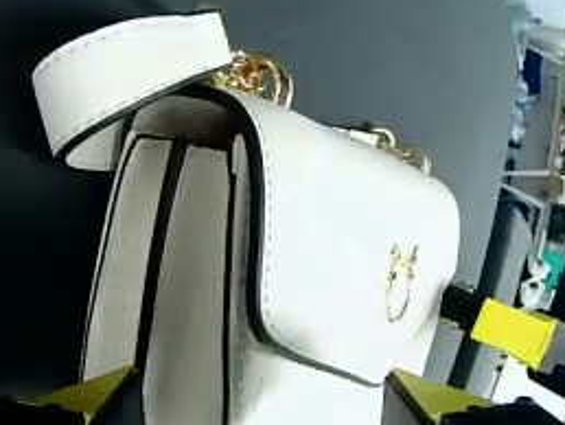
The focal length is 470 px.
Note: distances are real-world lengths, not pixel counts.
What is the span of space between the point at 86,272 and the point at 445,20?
0.35m

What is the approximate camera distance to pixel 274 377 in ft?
0.39

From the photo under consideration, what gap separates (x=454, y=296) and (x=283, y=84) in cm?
15.0

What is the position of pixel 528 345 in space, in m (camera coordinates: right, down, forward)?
(0.132, 0.070, 0.216)

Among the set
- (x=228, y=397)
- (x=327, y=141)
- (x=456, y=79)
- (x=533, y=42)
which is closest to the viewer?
(x=228, y=397)

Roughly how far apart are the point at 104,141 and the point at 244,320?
2.41 inches

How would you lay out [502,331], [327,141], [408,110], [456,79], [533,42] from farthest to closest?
1. [533,42]
2. [456,79]
3. [408,110]
4. [502,331]
5. [327,141]

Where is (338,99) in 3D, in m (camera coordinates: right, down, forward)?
(0.029, -0.057, 0.229)

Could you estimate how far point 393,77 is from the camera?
0.28 meters

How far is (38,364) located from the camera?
119 mm

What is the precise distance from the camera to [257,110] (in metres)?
0.11

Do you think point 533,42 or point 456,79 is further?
point 533,42

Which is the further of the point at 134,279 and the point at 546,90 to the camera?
the point at 546,90

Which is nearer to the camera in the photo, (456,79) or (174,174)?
(174,174)

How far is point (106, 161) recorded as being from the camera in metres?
0.12

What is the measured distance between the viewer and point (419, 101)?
1.072 feet

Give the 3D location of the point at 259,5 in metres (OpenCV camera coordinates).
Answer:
(-0.008, -0.081, 0.168)

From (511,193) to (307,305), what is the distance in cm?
453.9

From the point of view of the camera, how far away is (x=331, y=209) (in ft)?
0.41

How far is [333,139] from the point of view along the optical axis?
0.434 ft

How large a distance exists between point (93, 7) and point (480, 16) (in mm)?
475

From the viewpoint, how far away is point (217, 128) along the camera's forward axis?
11.0 centimetres

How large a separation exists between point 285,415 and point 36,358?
7.6cm
